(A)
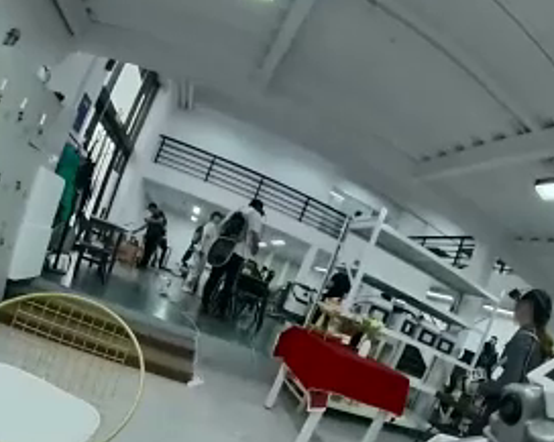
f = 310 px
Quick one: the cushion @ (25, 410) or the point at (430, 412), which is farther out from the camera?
The point at (430, 412)
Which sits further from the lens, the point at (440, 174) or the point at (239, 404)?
The point at (440, 174)
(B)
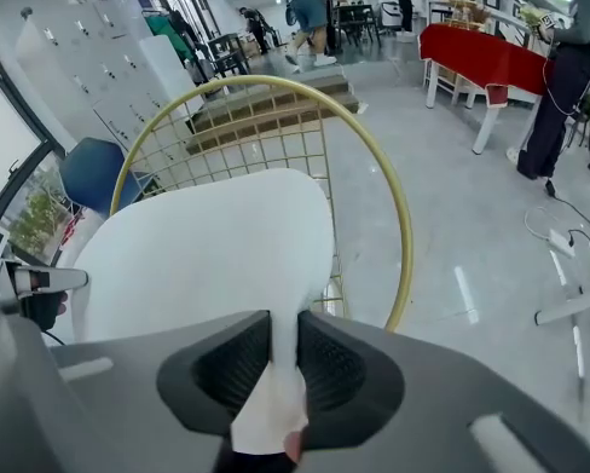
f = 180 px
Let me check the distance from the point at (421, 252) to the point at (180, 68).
8.8 ft
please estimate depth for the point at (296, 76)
5.1 ft
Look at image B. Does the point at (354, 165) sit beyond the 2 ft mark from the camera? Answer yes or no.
Yes
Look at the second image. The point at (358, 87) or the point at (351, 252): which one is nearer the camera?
The point at (351, 252)
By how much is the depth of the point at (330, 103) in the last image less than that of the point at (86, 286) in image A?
8.6 ft
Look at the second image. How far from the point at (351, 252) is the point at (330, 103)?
2.2 ft
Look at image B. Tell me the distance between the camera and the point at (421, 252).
2.3 ft
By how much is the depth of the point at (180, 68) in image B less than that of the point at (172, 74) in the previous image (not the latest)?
5.3 ft
